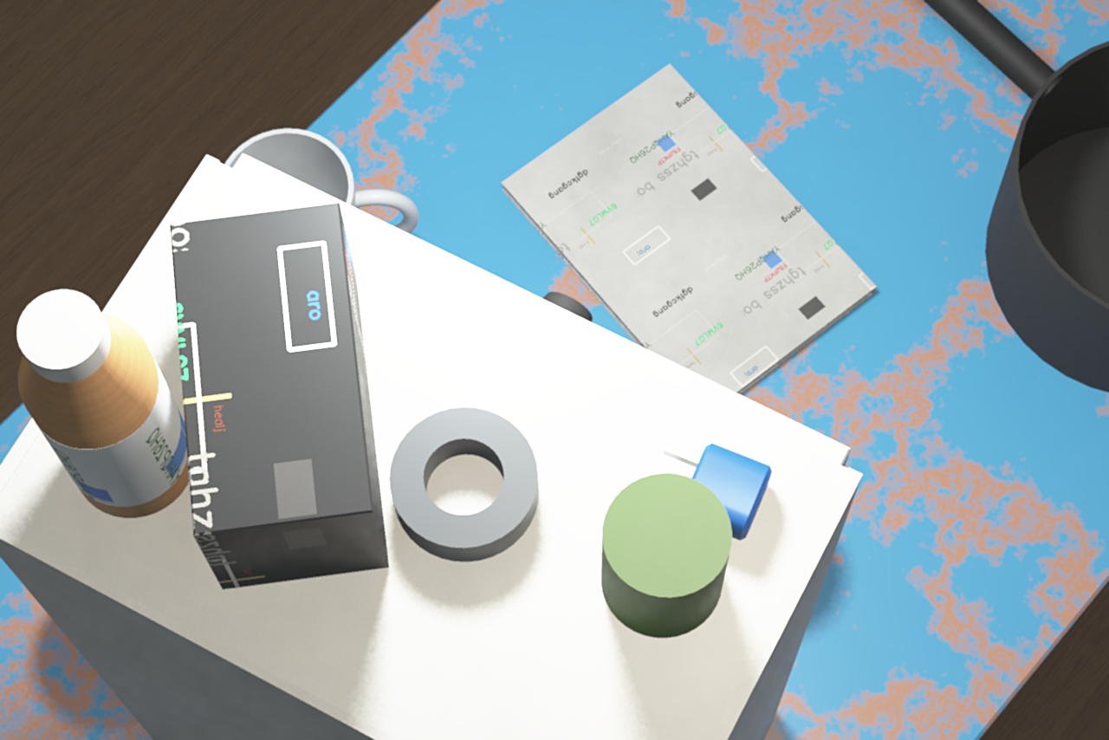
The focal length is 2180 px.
Input: depth of the spot at (508,332)
Round it.
Output: 36 inches.
Input: depth of the plug at (730,482)
Round it.
Output: 34 inches.
Input: depth of the cylinder at (664,555)
Round it.
Output: 32 inches.
Input: depth of the spot at (1051,323)
Round it.
Output: 53 inches.
